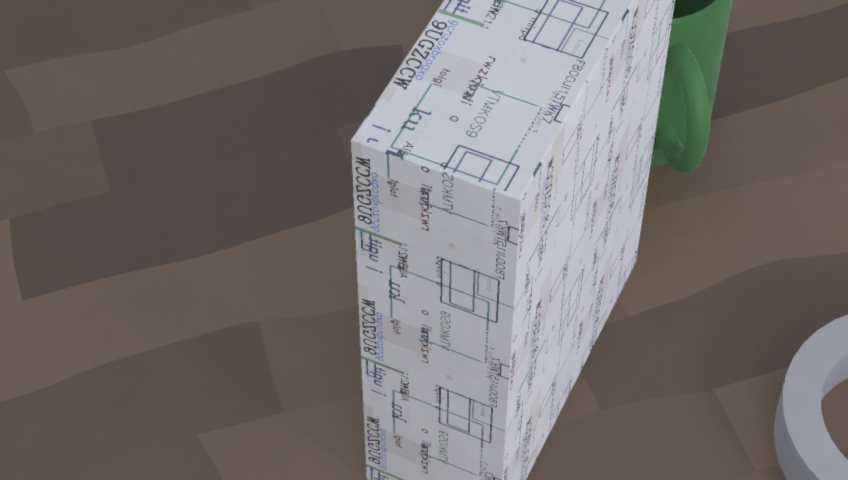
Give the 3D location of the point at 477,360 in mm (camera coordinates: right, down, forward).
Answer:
(19, 43, 639)

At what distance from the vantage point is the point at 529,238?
59.2cm

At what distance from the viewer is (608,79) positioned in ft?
2.039

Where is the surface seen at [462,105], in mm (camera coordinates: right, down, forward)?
(12, -44, 586)

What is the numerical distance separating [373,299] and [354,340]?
0.146 m

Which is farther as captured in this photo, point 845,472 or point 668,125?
point 668,125

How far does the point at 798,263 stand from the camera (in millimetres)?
810

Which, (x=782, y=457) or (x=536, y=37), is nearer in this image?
(x=536, y=37)

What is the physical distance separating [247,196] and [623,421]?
0.676ft

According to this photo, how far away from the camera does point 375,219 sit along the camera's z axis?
0.603 m

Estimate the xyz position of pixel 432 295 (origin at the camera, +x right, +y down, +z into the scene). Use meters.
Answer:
(0.003, 0.019, 0.621)

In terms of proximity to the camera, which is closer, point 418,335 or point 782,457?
point 418,335

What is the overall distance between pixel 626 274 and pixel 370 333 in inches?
7.05

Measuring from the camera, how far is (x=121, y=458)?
2.448 ft

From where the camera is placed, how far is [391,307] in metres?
0.638

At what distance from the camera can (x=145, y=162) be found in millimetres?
847

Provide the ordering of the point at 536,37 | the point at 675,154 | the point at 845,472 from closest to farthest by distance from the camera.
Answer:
the point at 536,37, the point at 845,472, the point at 675,154

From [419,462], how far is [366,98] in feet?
0.744

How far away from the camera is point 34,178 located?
0.841 metres

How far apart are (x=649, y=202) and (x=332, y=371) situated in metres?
0.171

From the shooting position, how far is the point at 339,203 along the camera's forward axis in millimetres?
832

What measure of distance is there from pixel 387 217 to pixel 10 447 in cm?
23.8

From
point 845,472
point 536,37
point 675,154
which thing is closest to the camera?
point 536,37
